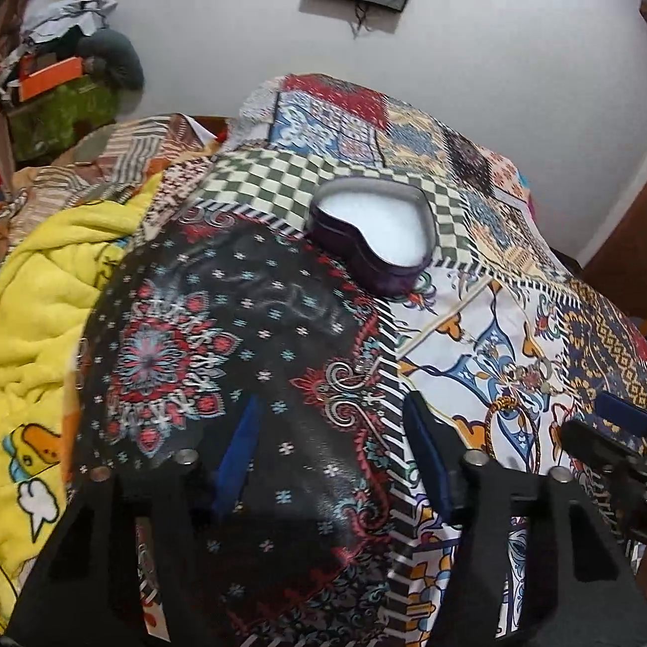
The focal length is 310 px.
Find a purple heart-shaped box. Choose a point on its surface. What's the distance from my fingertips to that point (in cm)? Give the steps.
Where the fingertips would meet: pixel (330, 400), depth: about 13.1 cm
Purple heart-shaped box: pixel (378, 225), depth: about 22.1 cm
Ahead = object depth - fingertip depth = 22.1 - 13.1 = 9.0 cm
Right of the fingertips: about 3.6 cm
Down from the fingertips: about -10.6 cm
Straight-line distance = sqrt(ahead^2 + right^2 + down^2) = sqrt(9.0^2 + 3.6^2 + (-10.6)^2) = 14.4 cm
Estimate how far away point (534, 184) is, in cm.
137.1
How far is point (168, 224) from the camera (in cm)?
20.4
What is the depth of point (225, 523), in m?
0.103
